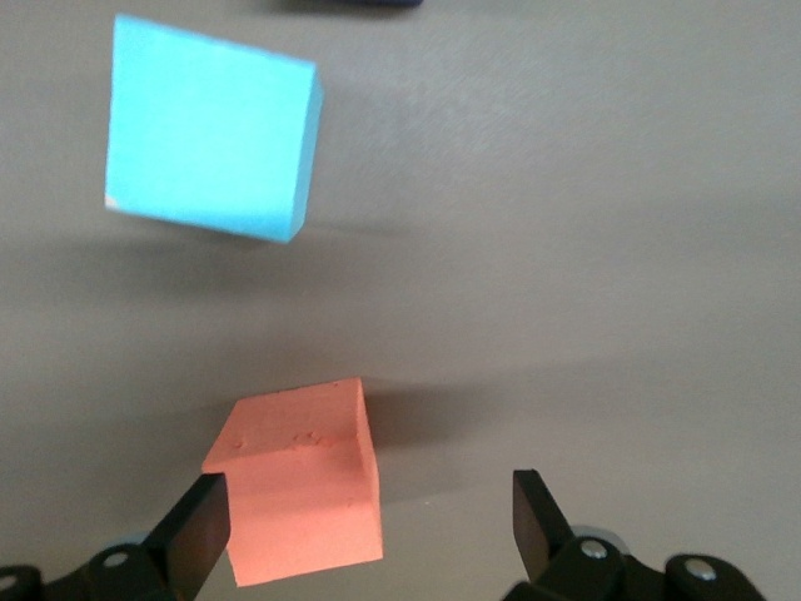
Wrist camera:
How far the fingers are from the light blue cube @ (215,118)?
5.1 in

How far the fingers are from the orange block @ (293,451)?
1.5 in

